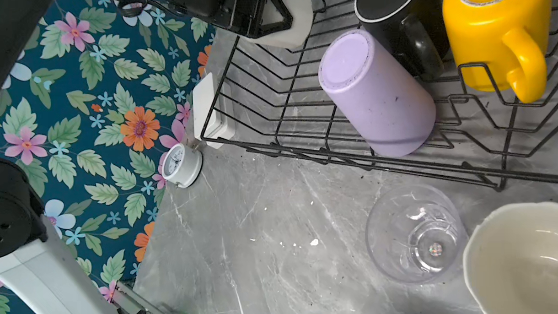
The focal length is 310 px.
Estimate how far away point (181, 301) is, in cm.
58.6
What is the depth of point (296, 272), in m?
0.441
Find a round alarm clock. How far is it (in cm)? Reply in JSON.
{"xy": [182, 165], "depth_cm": 65.0}
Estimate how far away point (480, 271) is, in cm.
21.8
